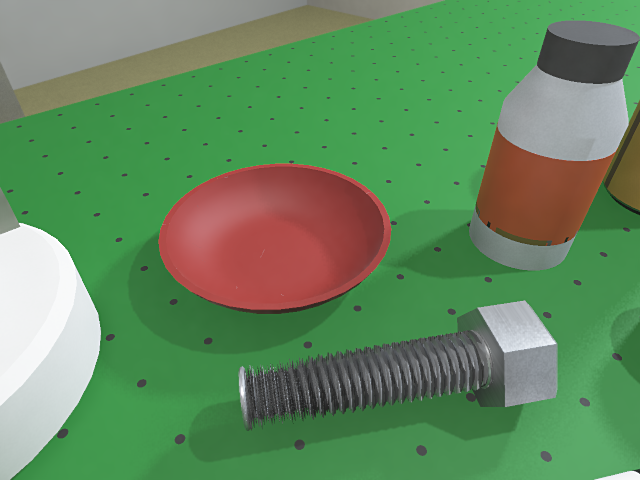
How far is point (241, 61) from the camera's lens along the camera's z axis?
0.42 meters

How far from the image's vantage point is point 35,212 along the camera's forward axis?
0.794ft

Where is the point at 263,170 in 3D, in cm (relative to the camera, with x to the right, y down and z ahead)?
(-2.9, -3.6, 23.5)

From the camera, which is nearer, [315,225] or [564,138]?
[564,138]

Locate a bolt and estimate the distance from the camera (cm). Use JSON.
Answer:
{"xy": [418, 369], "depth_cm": 14.1}

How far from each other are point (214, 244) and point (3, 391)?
0.10 metres

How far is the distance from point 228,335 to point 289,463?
5.6 cm

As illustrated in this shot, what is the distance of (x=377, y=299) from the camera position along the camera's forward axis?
7.65 inches

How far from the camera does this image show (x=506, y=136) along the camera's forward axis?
183 millimetres

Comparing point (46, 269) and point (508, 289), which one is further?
point (508, 289)

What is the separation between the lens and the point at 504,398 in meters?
0.14

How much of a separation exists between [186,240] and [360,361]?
0.10 m

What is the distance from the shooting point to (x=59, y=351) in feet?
0.47

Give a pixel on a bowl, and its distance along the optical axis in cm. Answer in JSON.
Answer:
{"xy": [275, 238], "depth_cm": 21.9}

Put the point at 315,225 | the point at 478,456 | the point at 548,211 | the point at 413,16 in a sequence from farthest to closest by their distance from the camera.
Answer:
the point at 413,16 → the point at 315,225 → the point at 548,211 → the point at 478,456

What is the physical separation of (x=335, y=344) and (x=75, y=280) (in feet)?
0.32

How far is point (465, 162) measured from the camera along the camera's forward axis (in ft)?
0.92

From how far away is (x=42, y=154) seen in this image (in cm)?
28.9

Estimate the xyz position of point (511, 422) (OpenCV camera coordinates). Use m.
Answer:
(0.064, 0.061, 0.152)
